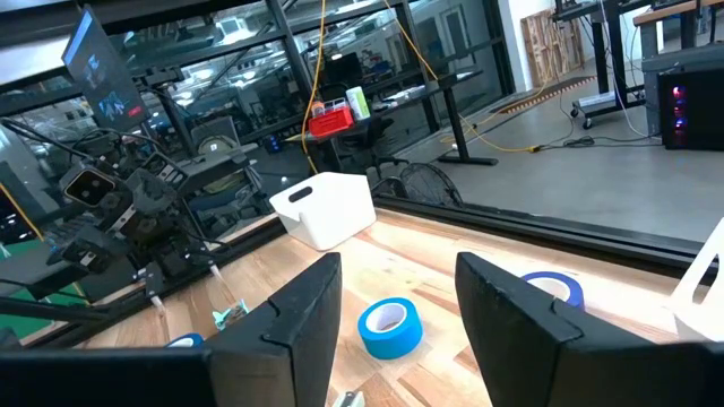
Operator: Is the blue tape roll at pixel 388,323 inside 10 centimeters of the manipulator's finger tips? Return JSON.
Robot: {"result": false}
